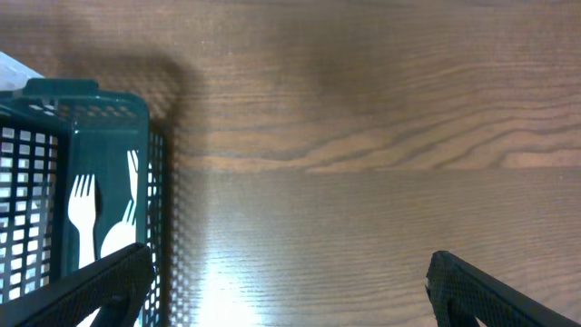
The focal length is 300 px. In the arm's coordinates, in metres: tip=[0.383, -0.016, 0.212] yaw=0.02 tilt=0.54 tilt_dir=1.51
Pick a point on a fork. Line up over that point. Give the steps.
Fork: pixel (82, 200)
Going straight down, the gripper lands at: (277, 217)
Error right in the picture ~ -0.200 m
Error up in the picture ~ 0.017 m
Picture right, in the arm's axes = (cos(yaw), sin(yaw)) = (cos(0.02), sin(0.02)) = (1.000, 0.020)
Picture up, in the arm's axes = (-sin(yaw), cos(yaw)) = (-0.020, 1.000)
Move = error right * picture right + error up * picture up = -0.200 * (1.000, 0.020) + 0.017 * (-0.020, 1.000) = (-0.200, 0.013) m
Goal = tip + move = (0.383, -0.016) + (-0.200, 0.013) = (0.183, -0.003) m
Distance to move = sqrt((-0.200)**2 + 0.013**2) = 0.200 m
Lined up before the move (within 0.02 m)? 0.200 >= 0.02, so no
